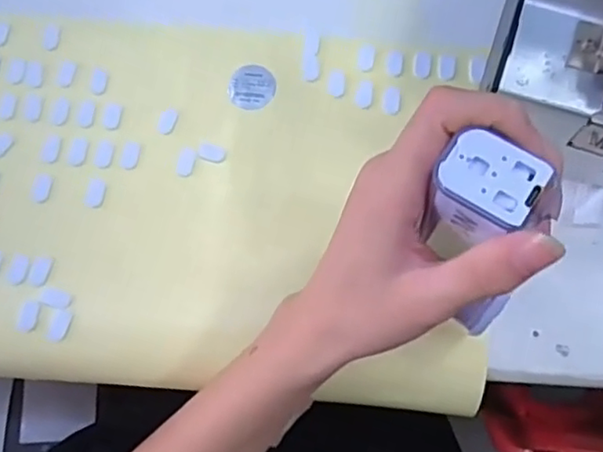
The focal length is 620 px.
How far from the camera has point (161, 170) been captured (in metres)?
0.377

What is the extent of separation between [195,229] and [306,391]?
124mm

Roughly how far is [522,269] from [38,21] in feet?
1.146

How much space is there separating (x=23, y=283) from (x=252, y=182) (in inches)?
5.71

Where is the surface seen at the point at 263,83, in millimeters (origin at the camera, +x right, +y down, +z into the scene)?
(-24, -91, 386)

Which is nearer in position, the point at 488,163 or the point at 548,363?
the point at 488,163

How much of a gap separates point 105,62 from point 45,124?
5.5cm

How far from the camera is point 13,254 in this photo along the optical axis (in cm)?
36.4

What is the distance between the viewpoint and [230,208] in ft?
1.215

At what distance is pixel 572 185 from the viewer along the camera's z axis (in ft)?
1.186

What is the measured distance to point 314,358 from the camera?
276 millimetres

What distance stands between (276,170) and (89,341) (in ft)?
0.484

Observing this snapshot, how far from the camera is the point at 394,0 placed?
1.325 ft

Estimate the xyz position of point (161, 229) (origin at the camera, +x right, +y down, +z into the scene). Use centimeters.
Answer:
(-8.4, 0.1, 36.9)

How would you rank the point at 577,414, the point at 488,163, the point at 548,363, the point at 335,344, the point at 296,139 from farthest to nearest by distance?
the point at 577,414 > the point at 296,139 > the point at 548,363 > the point at 335,344 > the point at 488,163

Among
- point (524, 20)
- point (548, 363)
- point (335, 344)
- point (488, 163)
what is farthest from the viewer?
point (548, 363)

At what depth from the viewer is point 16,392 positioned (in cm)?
111.0

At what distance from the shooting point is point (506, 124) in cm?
21.4

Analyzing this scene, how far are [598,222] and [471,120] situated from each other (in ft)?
0.594

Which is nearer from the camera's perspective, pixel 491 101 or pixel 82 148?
pixel 491 101

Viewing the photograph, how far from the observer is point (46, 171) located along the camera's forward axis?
376mm

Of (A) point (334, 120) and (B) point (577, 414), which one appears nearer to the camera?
(A) point (334, 120)

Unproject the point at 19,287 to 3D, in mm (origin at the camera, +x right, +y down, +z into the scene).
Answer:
(-164, 35, 359)
